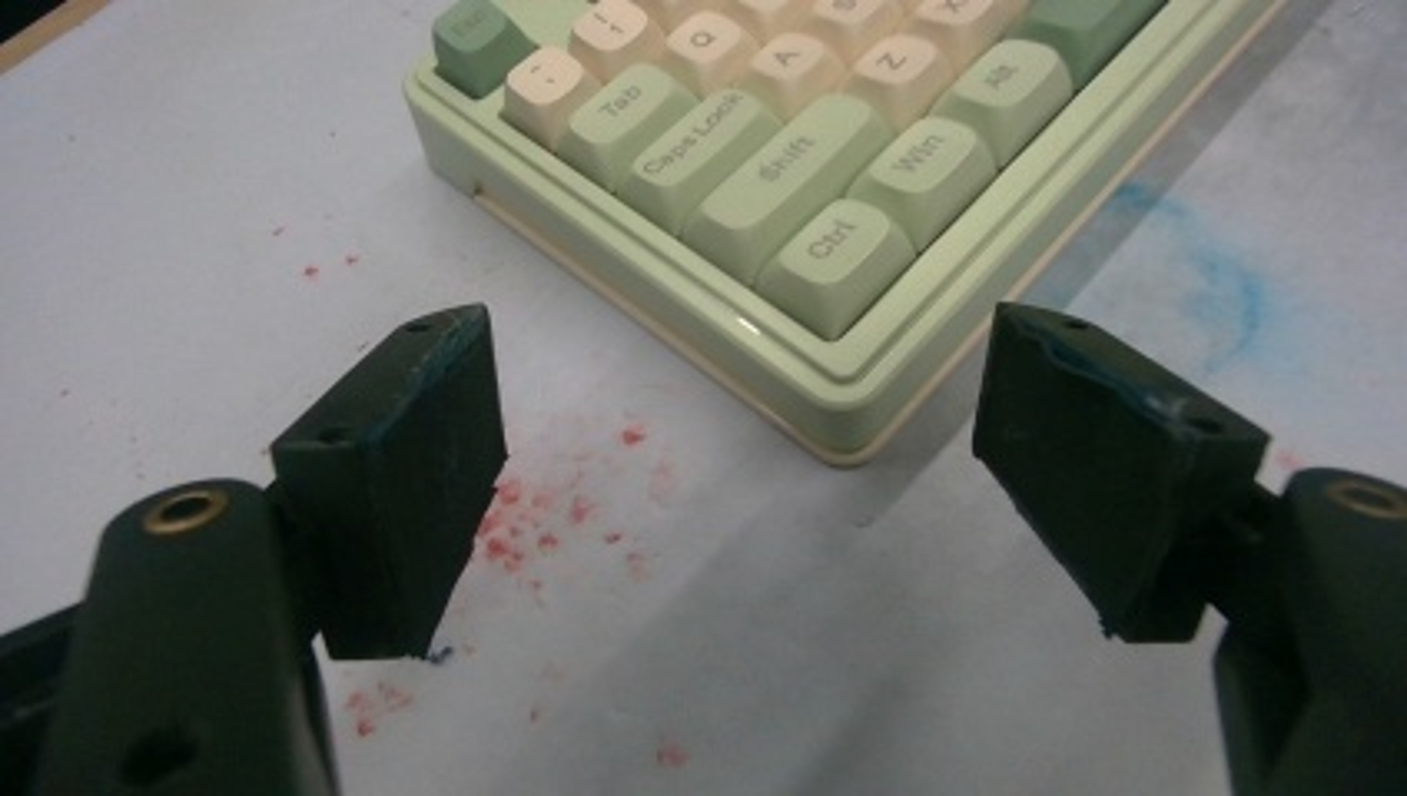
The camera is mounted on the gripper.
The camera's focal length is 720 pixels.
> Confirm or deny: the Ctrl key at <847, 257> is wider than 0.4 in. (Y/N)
Y
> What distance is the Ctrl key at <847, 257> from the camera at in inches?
4.6 in
